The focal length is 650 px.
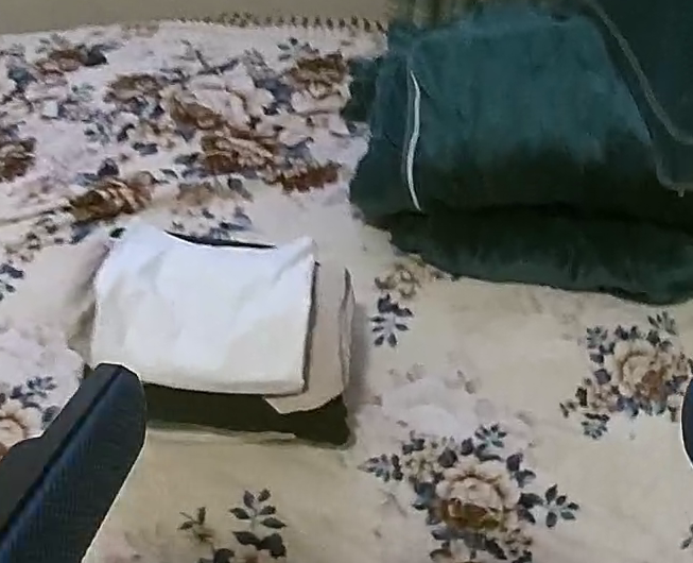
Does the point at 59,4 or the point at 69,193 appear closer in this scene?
the point at 69,193

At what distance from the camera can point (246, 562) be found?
697mm

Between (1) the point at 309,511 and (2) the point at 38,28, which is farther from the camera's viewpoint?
(2) the point at 38,28

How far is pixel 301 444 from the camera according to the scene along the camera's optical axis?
2.639 ft

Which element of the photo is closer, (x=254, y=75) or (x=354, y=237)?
(x=354, y=237)

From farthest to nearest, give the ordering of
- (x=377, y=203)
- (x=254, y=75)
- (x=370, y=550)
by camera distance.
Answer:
1. (x=254, y=75)
2. (x=377, y=203)
3. (x=370, y=550)

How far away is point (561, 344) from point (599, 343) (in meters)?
0.059

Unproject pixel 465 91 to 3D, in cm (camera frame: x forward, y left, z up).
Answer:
(93.5, -17.6, 28.0)

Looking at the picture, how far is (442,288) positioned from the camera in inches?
38.26

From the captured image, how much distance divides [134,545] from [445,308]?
21.24 inches

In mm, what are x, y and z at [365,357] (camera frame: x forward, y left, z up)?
(894, -25, -104)

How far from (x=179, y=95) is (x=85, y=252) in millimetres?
430

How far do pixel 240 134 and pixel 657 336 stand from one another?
0.802 meters

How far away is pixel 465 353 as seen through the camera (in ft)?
2.947

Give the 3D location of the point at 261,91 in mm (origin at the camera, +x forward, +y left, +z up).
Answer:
(1261, 173, 373)

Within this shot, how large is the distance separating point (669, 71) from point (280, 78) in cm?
77.3

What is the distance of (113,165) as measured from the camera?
1114 millimetres

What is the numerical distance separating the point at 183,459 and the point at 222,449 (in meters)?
0.051

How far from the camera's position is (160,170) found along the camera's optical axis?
3.624ft

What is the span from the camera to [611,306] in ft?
3.115

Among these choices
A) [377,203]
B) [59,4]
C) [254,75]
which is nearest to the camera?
[377,203]

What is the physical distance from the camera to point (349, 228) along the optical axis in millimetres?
1038

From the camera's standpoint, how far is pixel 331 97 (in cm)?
126.0
